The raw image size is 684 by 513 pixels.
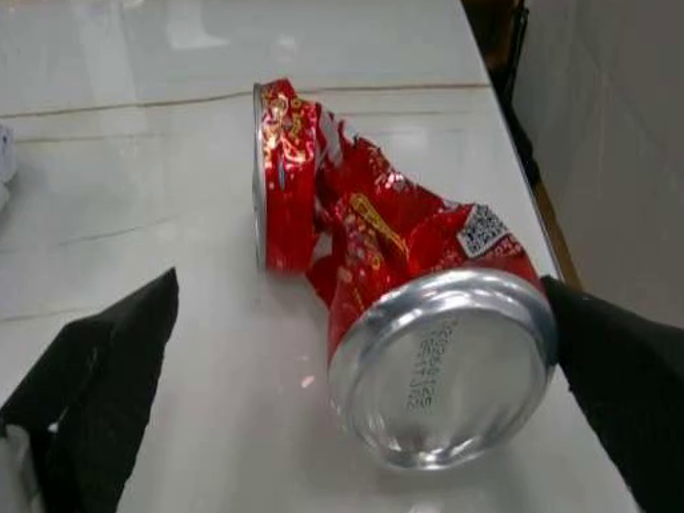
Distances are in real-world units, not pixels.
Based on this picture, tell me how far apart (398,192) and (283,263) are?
4.4cm

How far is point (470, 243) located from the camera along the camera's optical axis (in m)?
0.113

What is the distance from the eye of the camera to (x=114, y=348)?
8.4 cm

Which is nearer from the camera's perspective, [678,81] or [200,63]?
[200,63]

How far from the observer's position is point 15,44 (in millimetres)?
339

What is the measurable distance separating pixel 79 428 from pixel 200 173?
16.4 cm

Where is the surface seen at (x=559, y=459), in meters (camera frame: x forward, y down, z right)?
(0.130, 0.045, 0.064)

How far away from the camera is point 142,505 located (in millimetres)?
116

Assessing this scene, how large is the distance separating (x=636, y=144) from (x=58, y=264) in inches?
46.42

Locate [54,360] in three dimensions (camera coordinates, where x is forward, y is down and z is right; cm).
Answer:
(7.9, 1.5, -5.5)

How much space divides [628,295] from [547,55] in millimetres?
785

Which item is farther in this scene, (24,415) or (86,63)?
(86,63)

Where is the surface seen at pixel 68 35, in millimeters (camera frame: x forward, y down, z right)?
(352, -140, -230)

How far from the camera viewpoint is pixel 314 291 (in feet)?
0.559

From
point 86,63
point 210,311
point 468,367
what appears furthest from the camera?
point 86,63

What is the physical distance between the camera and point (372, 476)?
124 millimetres

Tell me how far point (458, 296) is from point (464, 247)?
2.1 cm

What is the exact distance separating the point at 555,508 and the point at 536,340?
0.141 feet

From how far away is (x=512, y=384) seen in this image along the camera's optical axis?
10.9cm

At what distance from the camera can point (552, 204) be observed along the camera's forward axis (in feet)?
4.895

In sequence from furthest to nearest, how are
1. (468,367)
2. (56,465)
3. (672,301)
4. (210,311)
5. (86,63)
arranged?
(672,301) > (86,63) > (210,311) > (468,367) > (56,465)

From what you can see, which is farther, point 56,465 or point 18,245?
point 18,245

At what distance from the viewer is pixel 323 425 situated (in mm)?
134
